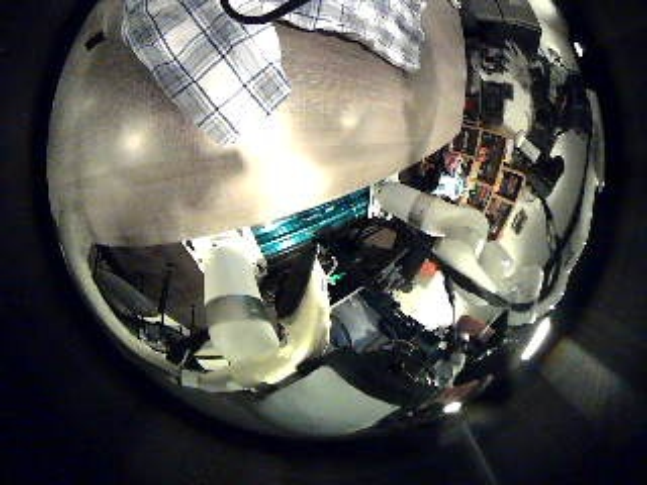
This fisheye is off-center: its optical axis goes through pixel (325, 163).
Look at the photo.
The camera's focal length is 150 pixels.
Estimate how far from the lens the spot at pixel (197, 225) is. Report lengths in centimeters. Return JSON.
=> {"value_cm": 13.6}
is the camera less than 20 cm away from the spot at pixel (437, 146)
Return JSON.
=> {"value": false}
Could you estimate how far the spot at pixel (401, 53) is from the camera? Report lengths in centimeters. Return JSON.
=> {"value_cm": 19.8}
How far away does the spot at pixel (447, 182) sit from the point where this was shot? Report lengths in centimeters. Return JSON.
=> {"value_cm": 123.0}
